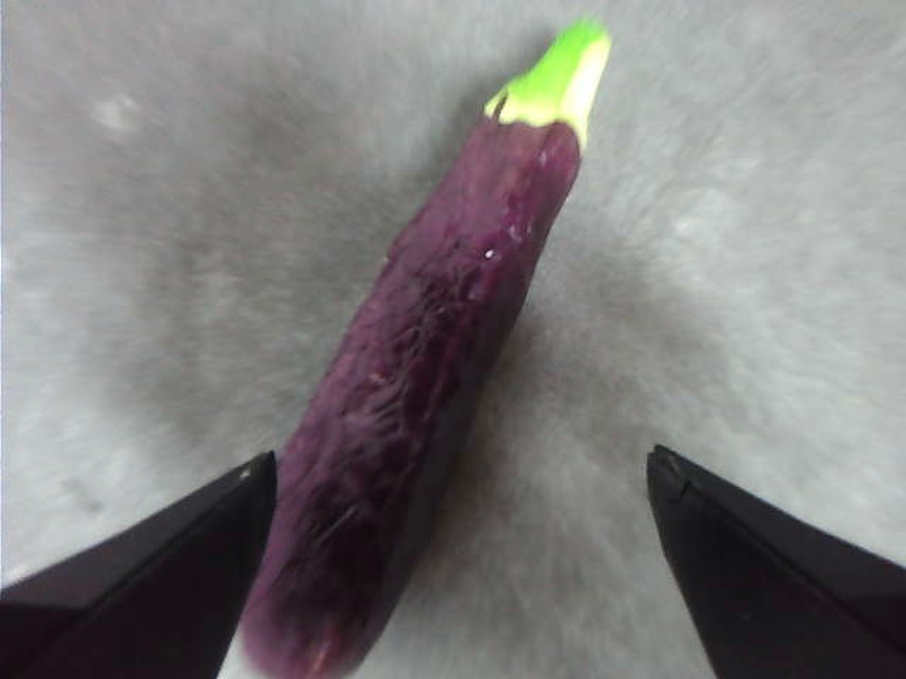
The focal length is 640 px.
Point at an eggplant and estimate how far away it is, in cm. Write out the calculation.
Position in the image: (425, 384)
Edge pixels: (353, 318), (487, 373)
Span in pixels = sqrt((487 - 353)^2 + (373 - 318)^2) = 145 px
Actual span ≈ 3.7 cm
Distance = focal length * actual span / span in pixels = 640 * 3.7 / 145 = 16.3 cm
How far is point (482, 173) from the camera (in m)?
0.160
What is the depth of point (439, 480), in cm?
16.4
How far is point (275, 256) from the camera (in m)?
0.202
